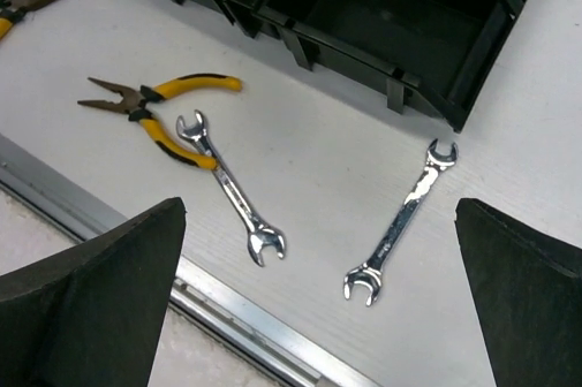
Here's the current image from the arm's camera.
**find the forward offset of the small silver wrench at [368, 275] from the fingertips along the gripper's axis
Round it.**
Roughly 3 inches

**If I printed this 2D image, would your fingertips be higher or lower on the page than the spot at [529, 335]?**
Higher

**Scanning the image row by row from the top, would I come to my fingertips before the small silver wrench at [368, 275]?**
Yes

